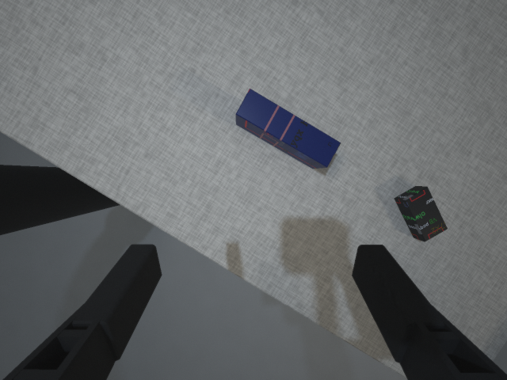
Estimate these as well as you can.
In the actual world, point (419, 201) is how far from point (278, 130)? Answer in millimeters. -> 183
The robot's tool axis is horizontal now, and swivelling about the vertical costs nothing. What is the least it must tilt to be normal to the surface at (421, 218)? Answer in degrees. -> 90
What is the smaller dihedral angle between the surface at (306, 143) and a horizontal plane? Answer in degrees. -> 0
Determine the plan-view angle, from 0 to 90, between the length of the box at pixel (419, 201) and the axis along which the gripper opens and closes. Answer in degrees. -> 61
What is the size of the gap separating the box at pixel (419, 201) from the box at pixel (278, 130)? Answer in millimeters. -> 104
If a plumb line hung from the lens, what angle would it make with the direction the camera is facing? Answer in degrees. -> 5
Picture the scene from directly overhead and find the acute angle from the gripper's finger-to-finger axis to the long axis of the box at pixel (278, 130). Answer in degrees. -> 29
